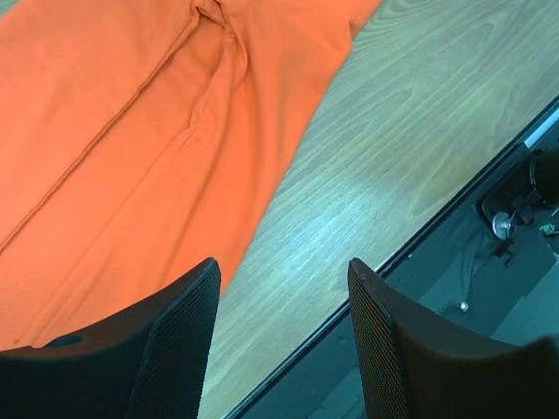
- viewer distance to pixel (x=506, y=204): 0.41 m
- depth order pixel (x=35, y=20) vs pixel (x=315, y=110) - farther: pixel (x=315, y=110)
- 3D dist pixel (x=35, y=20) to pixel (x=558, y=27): 0.56 m
